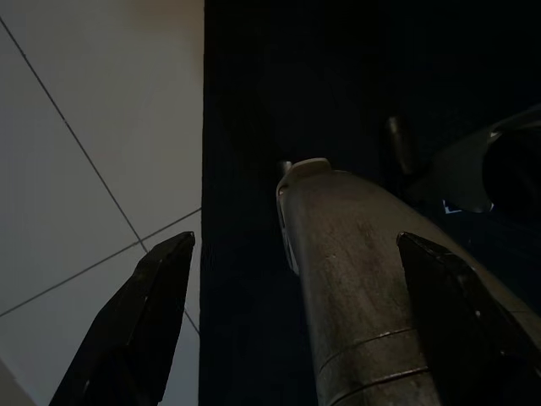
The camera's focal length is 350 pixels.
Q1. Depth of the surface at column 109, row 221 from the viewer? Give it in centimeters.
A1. about 62.5cm

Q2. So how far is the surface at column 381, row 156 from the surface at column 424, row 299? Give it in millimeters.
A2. about 565mm

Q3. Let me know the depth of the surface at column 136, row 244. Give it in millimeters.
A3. about 632mm

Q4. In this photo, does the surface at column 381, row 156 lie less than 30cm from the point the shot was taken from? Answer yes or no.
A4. no

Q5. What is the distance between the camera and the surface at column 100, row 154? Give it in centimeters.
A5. about 60.5cm

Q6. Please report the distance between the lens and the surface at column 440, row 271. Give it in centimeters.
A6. about 8.4cm

